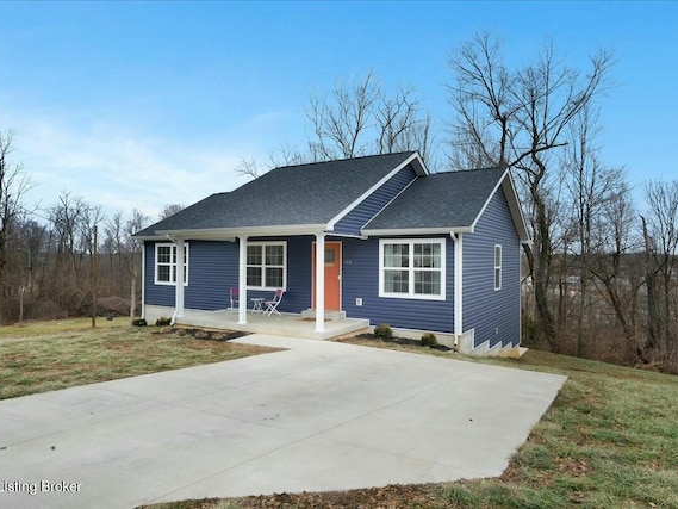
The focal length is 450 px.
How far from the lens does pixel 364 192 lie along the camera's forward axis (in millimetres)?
11478

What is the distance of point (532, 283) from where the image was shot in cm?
2293

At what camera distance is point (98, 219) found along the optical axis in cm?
3382

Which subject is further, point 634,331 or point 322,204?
point 634,331

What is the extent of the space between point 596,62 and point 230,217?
18.2 metres

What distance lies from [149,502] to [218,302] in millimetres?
11965

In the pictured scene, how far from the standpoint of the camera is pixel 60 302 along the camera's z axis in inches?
1140

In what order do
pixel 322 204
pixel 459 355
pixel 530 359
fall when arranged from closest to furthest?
1. pixel 459 355
2. pixel 322 204
3. pixel 530 359

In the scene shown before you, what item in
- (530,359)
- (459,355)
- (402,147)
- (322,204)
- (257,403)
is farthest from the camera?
(402,147)

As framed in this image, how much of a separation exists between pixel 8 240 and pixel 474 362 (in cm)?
2898

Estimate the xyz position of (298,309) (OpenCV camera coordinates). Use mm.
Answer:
(-1168, 1573, 13040)

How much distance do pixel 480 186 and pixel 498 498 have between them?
1026cm

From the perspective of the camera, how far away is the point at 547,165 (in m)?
22.2

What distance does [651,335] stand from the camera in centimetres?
1989

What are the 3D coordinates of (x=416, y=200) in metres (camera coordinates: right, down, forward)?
(2.08, -1.45, 12.29)

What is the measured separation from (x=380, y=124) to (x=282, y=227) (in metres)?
17.1

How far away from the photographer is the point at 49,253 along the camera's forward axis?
30.7 metres

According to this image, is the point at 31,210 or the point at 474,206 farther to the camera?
the point at 31,210

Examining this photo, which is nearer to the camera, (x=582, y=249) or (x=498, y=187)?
(x=498, y=187)

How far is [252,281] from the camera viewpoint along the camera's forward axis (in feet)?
45.7

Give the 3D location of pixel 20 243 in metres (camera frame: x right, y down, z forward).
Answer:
(-19.77, -0.67, 27.81)

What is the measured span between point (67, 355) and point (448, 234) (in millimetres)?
8372

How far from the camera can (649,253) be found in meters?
21.2
